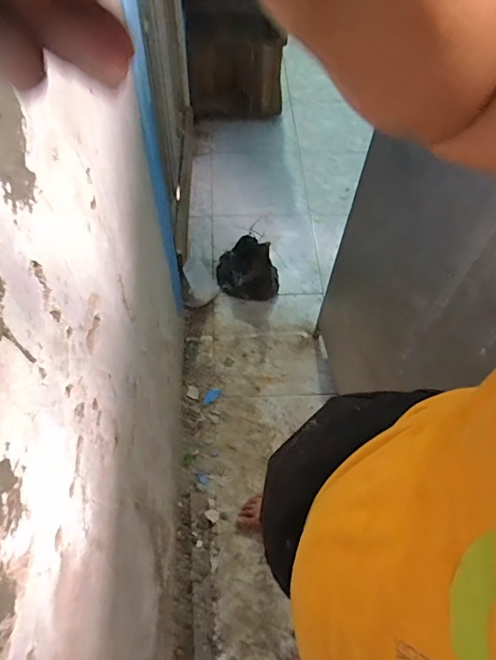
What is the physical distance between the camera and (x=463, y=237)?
78.0 centimetres

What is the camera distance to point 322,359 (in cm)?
154.1

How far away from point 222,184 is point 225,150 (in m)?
0.155

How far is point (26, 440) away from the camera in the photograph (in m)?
0.357

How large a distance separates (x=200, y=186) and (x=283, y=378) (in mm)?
974

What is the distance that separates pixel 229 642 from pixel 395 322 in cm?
86.7

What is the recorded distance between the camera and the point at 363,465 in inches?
15.24

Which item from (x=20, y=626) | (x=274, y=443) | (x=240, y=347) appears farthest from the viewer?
(x=240, y=347)

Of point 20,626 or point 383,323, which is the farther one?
point 383,323

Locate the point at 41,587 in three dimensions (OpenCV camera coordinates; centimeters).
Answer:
(-16.7, 20.8, 38.2)

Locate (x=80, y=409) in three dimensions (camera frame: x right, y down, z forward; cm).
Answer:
(-17.4, 8.3, 49.0)

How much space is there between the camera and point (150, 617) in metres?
0.880

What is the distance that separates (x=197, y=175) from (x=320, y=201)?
549 millimetres

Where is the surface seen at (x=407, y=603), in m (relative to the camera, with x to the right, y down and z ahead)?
(0.099, 0.169, 0.292)

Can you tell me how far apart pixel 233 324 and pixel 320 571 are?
4.207 ft

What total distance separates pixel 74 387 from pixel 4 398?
149 millimetres

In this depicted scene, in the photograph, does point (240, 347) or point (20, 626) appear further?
point (240, 347)

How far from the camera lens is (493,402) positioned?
10.43 inches

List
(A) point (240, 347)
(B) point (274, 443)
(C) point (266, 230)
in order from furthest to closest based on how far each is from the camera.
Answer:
(C) point (266, 230), (A) point (240, 347), (B) point (274, 443)

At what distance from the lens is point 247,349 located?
1579 millimetres

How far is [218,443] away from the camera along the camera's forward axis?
139.9cm

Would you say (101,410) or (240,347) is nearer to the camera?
(101,410)

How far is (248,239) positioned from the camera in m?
1.694
